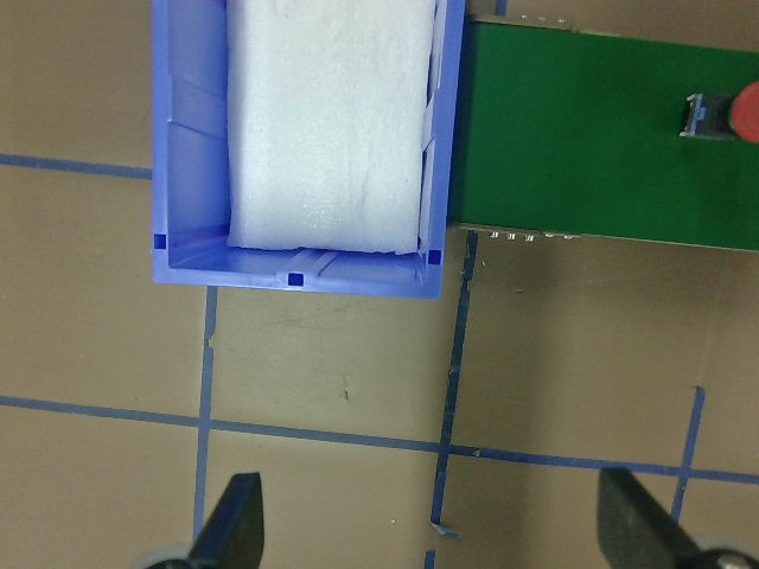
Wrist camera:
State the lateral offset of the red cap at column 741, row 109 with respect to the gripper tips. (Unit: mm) Close to 237 millimeters to the right.
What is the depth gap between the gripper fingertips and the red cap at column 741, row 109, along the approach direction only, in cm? 24.4 centimeters forward.
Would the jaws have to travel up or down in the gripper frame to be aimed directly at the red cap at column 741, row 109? Go up.
